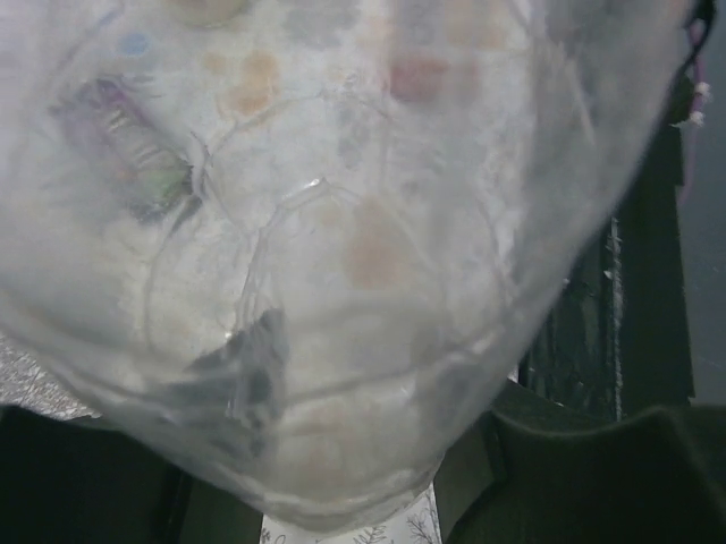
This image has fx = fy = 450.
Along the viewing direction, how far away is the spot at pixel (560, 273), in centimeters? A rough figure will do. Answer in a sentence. In this image, the depth of the spot at pixel (560, 273) is roughly 33 cm.
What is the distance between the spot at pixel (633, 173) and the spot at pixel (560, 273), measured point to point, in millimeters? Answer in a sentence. Between the spot at pixel (633, 173) and the spot at pixel (560, 273), the distance is 124 mm.
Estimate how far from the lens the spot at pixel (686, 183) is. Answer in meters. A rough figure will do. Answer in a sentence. The spot at pixel (686, 183) has a depth from the camera of 0.37 m.
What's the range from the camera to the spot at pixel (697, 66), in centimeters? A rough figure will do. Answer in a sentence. Looking through the camera, the spot at pixel (697, 66) is about 43 cm away.
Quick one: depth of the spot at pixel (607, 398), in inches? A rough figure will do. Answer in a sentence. Measured from the camera, the spot at pixel (607, 398) is 12 in away.
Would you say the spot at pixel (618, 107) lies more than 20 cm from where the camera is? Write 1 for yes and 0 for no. 1
